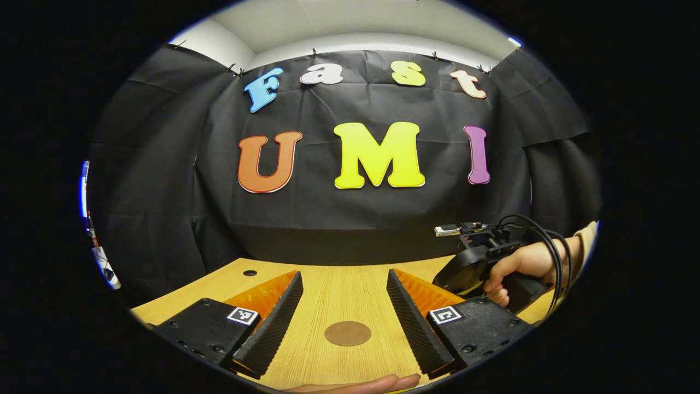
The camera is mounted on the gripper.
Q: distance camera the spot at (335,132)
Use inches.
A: 25.6
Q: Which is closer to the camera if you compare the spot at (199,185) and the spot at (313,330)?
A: spot at (313,330)
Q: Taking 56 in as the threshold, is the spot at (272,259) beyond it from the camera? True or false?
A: false
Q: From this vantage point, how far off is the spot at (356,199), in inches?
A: 24.8
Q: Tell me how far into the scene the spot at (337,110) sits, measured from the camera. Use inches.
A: 26.0
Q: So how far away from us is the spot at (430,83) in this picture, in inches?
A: 26.1
